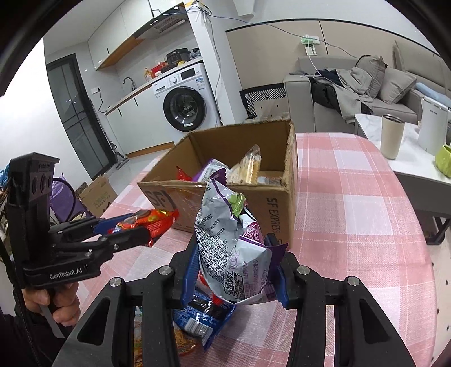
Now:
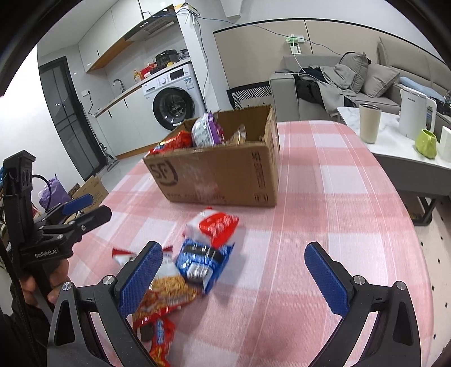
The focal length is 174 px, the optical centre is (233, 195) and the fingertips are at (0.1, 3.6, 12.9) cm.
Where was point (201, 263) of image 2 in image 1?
[201, 319]
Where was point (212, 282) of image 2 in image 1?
[212, 338]
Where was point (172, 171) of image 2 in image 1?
[170, 202]
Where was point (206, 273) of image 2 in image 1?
[206, 331]
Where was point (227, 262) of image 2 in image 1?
[229, 319]
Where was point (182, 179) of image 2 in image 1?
[182, 211]
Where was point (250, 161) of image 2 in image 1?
[265, 205]
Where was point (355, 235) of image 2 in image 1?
[374, 290]
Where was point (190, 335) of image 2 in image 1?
out of view
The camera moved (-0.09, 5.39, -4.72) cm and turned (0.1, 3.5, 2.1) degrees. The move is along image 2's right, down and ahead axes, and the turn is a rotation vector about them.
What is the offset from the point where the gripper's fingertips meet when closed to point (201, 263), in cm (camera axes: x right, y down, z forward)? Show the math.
In image 1: (201, 319)
Lens distortion: too large to triangulate
Depth ≈ 19.2 cm
Right of the camera ≈ -3.8 cm
Down from the camera ≈ 8.0 cm
From the fingertips = (right, down, depth) − fingertips = (-3.8, 8.0, 19.2) − (0.1, 3.6, 12.9) = (-3.9, 4.4, 6.3) cm
Would the fingertips close on that exact spot? no
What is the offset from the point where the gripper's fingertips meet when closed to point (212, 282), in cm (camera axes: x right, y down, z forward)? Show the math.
In image 1: (212, 338)
Lens distortion: too large to triangulate
Depth ≈ 18.8 cm
Right of the camera ≈ -2.5 cm
Down from the camera ≈ 10.4 cm
From the fingertips = (right, down, depth) − fingertips = (-2.5, 10.4, 18.8) − (0.1, 3.6, 12.9) = (-2.6, 6.8, 5.9) cm
Would the fingertips close on that exact spot? no
